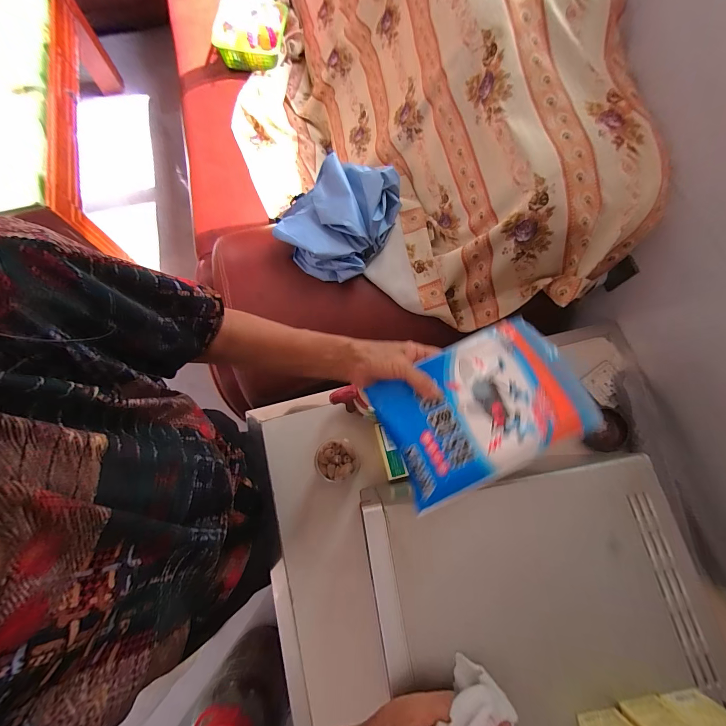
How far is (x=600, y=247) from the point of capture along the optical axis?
1.936ft

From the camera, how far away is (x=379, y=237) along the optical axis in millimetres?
724

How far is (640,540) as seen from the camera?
1.212 ft

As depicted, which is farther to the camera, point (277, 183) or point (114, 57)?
point (114, 57)

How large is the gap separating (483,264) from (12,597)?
0.709m

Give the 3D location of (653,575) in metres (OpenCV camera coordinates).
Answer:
(0.317, 0.232, 0.361)

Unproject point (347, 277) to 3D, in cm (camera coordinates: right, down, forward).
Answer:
(-3.5, -19.1, 74.0)

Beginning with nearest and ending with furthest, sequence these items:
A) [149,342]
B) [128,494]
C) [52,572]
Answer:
1. [52,572]
2. [128,494]
3. [149,342]

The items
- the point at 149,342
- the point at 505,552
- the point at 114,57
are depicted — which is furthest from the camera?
the point at 114,57

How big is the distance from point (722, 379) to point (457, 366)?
0.730m

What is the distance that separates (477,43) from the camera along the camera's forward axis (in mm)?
590

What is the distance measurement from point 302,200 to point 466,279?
1.302 feet

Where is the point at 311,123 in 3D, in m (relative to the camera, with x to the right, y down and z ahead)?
(-0.173, -0.807, 1.114)

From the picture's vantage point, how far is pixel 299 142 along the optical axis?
108.4 cm

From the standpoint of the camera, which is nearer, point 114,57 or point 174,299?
point 174,299

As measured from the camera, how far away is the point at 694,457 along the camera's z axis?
754mm

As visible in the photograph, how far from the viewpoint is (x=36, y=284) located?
18.5cm

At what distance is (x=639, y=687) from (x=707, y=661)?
0.078 meters

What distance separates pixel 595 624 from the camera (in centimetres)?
35.1

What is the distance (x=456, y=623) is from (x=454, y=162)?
771 millimetres

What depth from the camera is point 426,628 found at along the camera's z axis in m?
0.351

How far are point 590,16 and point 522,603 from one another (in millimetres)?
909

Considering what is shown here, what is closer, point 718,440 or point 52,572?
point 52,572
